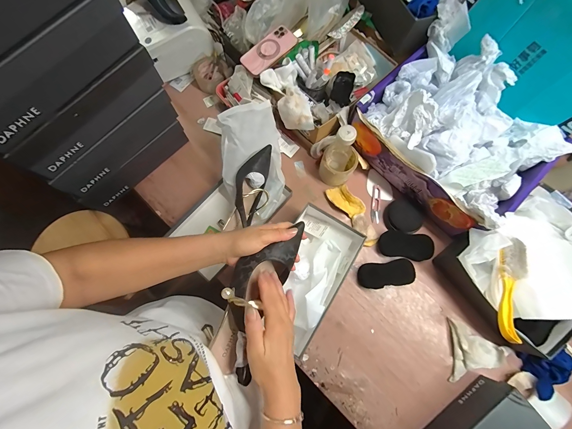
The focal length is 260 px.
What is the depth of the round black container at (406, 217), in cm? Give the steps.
Edges: (382, 216), (424, 216)
Physical span across the view ≈ 10.5 cm
Apparent span = 424 − 382 = 42 px
Distance = focal length × physical span ÷ apparent span = 260 × 10.5 ÷ 42 = 65.0 cm
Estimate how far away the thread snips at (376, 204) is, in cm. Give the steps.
Edges: (376, 184), (374, 223)
Physical span across the view ≈ 10.4 cm
Apparent span = √((376 − 374)² + (223 − 184)²) = 39 px
Distance = focal length × physical span ÷ apparent span = 260 × 10.4 ÷ 39 = 69.3 cm
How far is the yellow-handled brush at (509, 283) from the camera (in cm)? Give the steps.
Edges: (512, 238), (510, 343)
Physical span across the view ≈ 22.2 cm
Apparent span = √((512 − 510)² + (343 − 238)²) = 105 px
Distance = focal length × physical span ÷ apparent span = 260 × 22.2 ÷ 105 = 55.0 cm
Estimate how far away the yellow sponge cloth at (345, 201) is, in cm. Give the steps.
Edges: (332, 188), (359, 214)
Physical span across the view ≈ 10.2 cm
Apparent span = √((359 − 332)² + (214 − 188)²) = 37 px
Distance = focal length × physical span ÷ apparent span = 260 × 10.2 ÷ 37 = 71.7 cm
